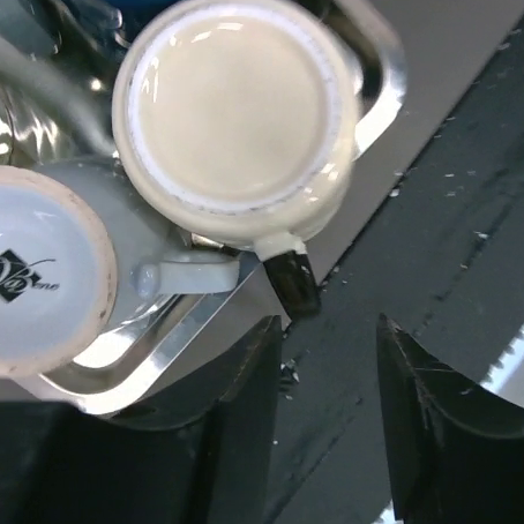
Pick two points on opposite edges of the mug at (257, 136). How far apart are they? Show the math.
Real span ≈ 7.8 cm
Edge pixels: (185, 227), (336, 39)
Span in pixels = sqrt((336 - 185)^2 + (227 - 39)^2) = 241 px
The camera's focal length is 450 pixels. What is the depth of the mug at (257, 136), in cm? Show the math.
Distance from the camera = focal length * real span / span in pixels = 450 * 7.8 / 241 = 14.6 cm
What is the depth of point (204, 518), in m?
0.068
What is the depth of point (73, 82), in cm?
21.6
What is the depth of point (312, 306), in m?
0.177
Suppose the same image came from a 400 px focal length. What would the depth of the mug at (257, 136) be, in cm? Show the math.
Distance from the camera = focal length * real span / span in pixels = 400 * 7.8 / 241 = 12.9 cm
